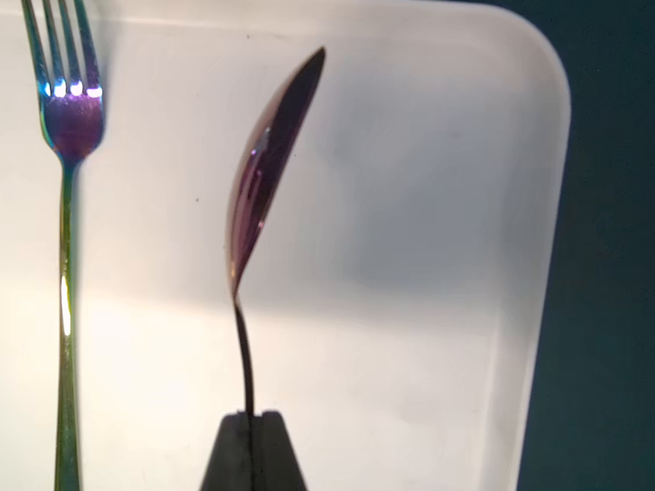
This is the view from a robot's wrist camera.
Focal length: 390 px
> For this image, determine the depth of the surface at <255, 106>.
A. 32.2 cm
B. 14.9 cm
C. 149.9 cm
D. 69.5 cm
B
> Which one is deeper in the image, the surface at <279, 240> or the surface at <528, 427>?
A. the surface at <279, 240>
B. the surface at <528, 427>
B
> From where this photo was taken, how far away is the surface at <432, 131>?
A. 9.6 cm
B. 5.5 cm
C. 29.1 cm
D. 16.7 cm
D
> How much more remote from the camera is the surface at <647, 98> than the surface at <64, 155>?
A. 5.5 cm
B. 8.0 cm
A
> Please compute the straight-line distance between the surface at <316, 287> and the surface at <528, 427>.
A. 52.8 cm
B. 5.1 cm
C. 24.2 cm
D. 11.1 cm
D
> So how far away from us is the surface at <316, 287> in this picture?
A. 7.7 cm
B. 16.6 cm
C. 36.1 cm
B
> Could you tell me how far apart the surface at <255, 106> and the surface at <64, 155> really are?
A. 60.2 cm
B. 30.3 cm
C. 7.7 cm
D. 15.3 cm
C
